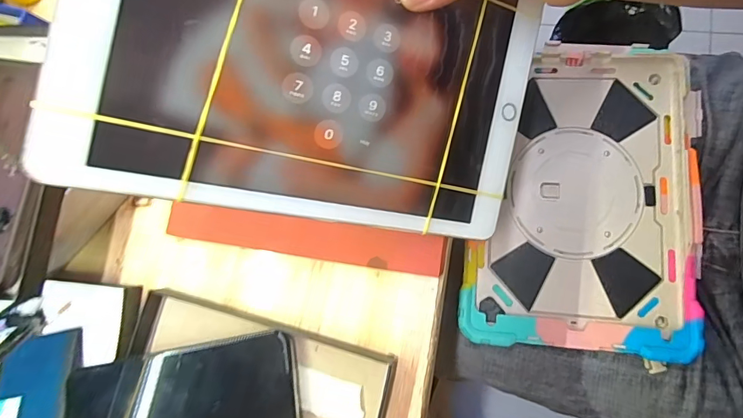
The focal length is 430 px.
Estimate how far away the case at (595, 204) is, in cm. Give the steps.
Edge pixels: (581, 46), (581, 350)
Actual span ≈ 26.2 cm
Span in the image = 350 - 46 = 304 px
Depth = focal length × actual span / span in the image = 430 × 26.2 / 304 = 37.1 cm
